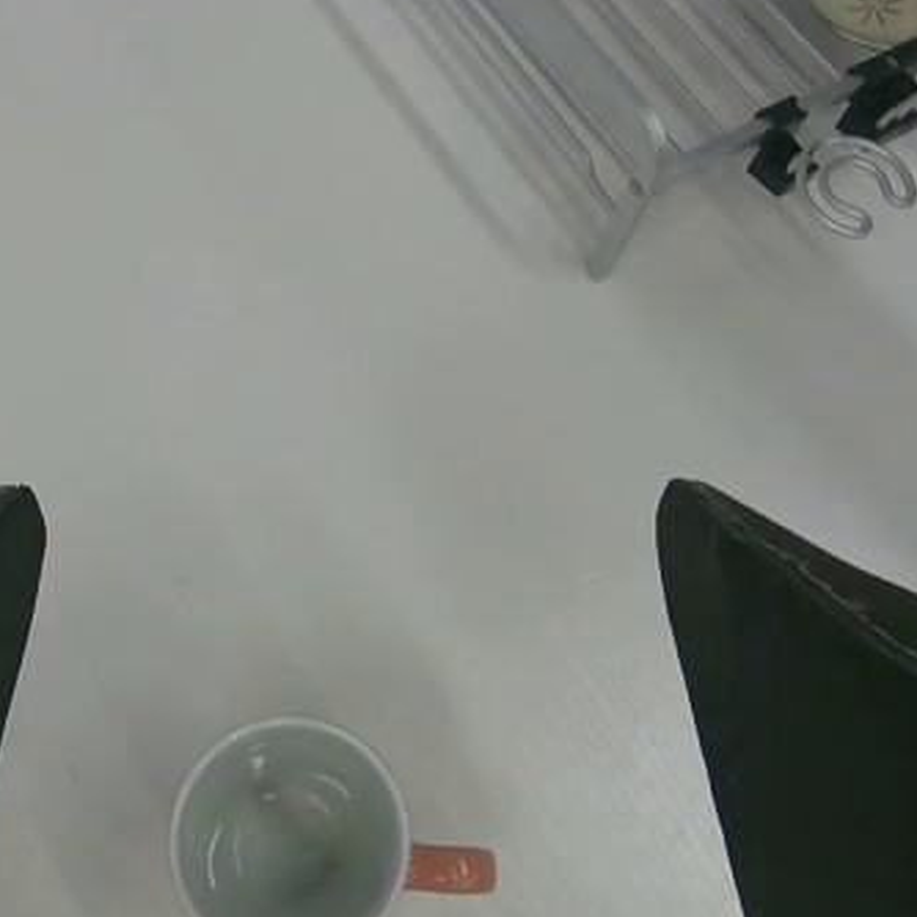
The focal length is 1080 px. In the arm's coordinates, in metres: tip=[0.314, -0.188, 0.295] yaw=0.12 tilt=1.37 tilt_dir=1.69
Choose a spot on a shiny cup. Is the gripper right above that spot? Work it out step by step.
Shiny cup: pixel (298, 855)
Going straight down, the gripper lands at: (326, 747)
Gap right in the image ≈ -0.009 m
Gap up in the image ≈ -0.024 m
Image right, in the arm's axes = (cos(yaw), sin(yaw)) = (cos(0.12), sin(0.12)) = (0.993, 0.120)
Image up, in the arm's axes = (-sin(yaw), cos(yaw)) = (-0.120, 0.993)
Move = gap right × image right + gap up × image up = -0.009 × (0.993, 0.120) + (-0.024) × (-0.120, 0.993) = (-0.006, -0.025) m
Target = tip + move = (0.314, -0.188) + (-0.006, -0.025) = (0.308, -0.213) m
Distance to move = √((-0.006)² + (-0.025)²) = 0.026 m
Lined up (within 0.02 m)? 0.026 ≥ 0.02, so no
